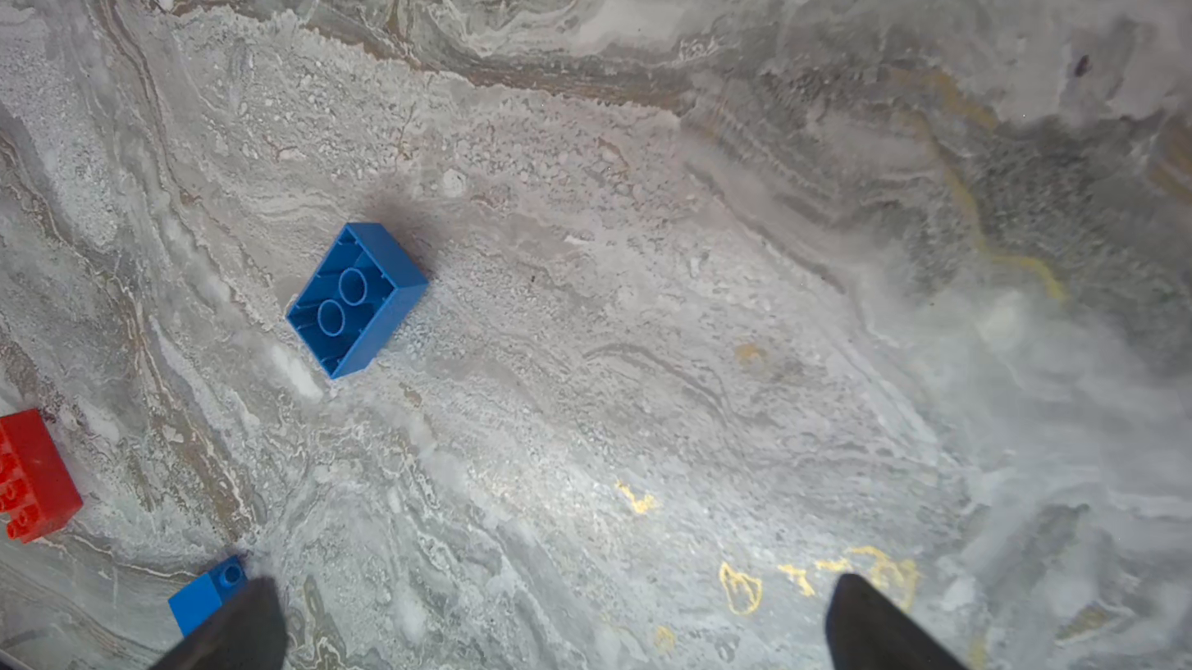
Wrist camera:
how long is the thing, the small blue brick near [363, 289]
(A) 10.7 cm
(B) 5.3 cm

B

Grasp planning: width of the small blue brick near [363, 289]?
(A) 7.2 cm
(B) 14.1 cm
(C) 3.7 cm
(D) 27.5 cm

C

